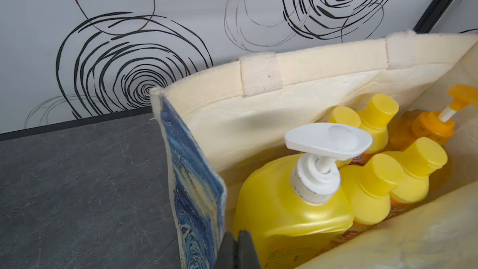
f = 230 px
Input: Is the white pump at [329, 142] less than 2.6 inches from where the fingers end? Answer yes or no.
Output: No.
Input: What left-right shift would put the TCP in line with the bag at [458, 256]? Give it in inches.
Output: Looks like 7 inches to the right.
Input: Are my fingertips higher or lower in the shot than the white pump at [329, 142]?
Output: The fingertips are lower in the shot.
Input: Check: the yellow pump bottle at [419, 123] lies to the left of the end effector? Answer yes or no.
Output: No.
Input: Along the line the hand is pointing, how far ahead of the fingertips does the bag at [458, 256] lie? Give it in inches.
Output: Approximately 2 inches.
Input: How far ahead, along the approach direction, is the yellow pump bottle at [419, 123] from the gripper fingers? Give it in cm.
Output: 16 centimetres from the fingertips.
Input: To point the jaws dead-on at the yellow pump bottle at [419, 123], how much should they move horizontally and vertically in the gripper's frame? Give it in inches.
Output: Shift 8 inches to the right and 2 inches down.
